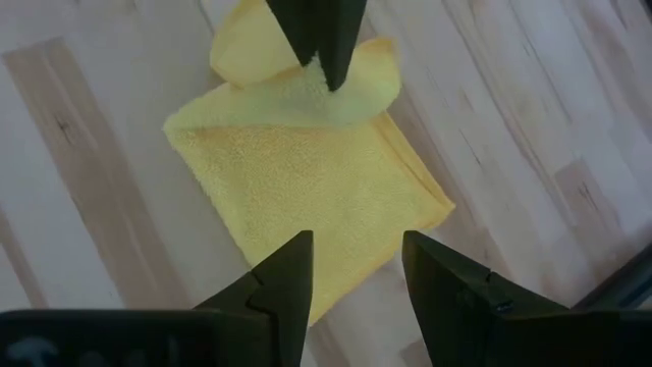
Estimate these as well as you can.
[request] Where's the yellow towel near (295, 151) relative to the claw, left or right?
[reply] To center on the yellow towel, the arm must translate left.
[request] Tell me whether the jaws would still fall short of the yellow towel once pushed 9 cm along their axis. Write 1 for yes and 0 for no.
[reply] 1
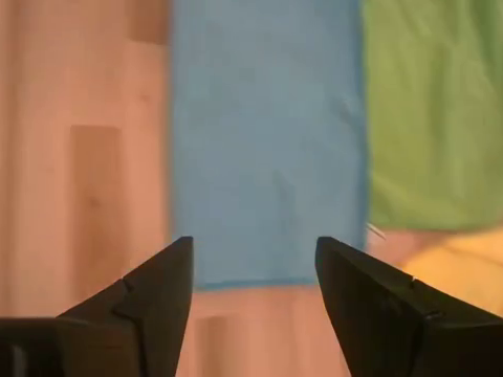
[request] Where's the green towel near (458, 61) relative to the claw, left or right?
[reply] To center on the green towel, the arm must translate right.
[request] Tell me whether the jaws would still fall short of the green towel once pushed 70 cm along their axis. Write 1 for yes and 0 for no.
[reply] 0
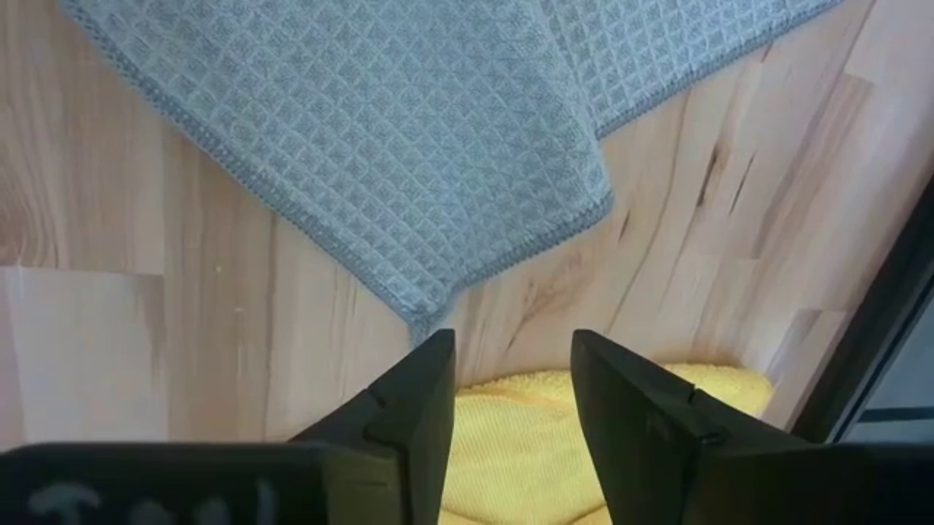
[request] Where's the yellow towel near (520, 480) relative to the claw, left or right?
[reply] To center on the yellow towel near (520, 480), the arm must translate right.
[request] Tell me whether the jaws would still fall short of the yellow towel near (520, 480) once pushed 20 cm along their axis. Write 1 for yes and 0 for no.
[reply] 0
